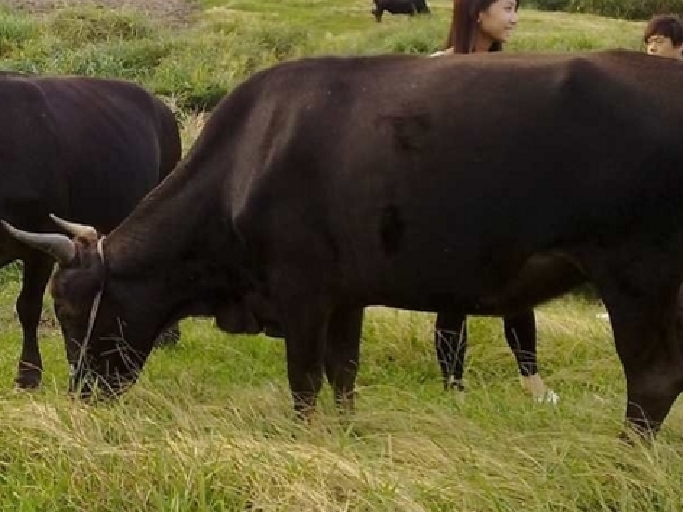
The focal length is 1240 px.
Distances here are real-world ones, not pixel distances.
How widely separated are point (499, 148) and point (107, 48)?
1438 cm

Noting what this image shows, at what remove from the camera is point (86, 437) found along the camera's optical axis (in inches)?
200

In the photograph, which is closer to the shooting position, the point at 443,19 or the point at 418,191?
the point at 418,191

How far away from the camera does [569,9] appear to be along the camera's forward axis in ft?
80.9

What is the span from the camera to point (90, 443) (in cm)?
500

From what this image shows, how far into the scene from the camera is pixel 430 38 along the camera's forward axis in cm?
1922

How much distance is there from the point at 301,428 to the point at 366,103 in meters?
1.39

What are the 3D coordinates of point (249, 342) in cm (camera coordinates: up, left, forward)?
(-56, 61, 826)

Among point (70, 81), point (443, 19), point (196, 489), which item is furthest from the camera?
point (443, 19)

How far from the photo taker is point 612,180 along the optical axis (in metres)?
4.93

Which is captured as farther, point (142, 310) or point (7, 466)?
point (142, 310)

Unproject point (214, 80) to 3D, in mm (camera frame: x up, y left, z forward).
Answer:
(2350, 1682, 16536)

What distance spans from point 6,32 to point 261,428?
15062 millimetres

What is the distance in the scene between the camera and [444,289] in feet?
17.2

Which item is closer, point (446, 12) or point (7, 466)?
point (7, 466)

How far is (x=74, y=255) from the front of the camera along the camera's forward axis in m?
5.94

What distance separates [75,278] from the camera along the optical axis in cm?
592

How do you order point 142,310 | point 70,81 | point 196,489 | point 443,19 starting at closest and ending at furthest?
1. point 196,489
2. point 142,310
3. point 70,81
4. point 443,19

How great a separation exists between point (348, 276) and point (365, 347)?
260 centimetres

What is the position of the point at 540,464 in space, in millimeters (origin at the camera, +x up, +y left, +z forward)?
(-768, -726, 4933)

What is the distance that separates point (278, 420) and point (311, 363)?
288mm

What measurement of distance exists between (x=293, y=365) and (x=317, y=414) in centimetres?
24

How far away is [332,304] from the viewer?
18.0 ft
